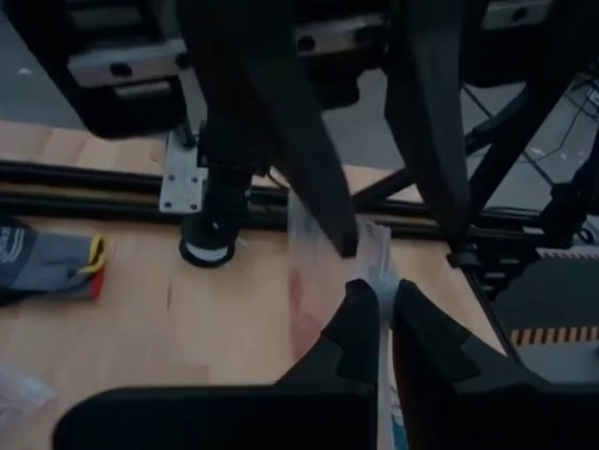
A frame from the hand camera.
Operator: how much to nudge the hand left or right for the grey glove near <23, 256>
Robot: left 33.8 centimetres
Operator: What is the projected distance from the fingertips to the grey glove near <23, 256> along the approach direction?
Robot: roughly 26.9 centimetres
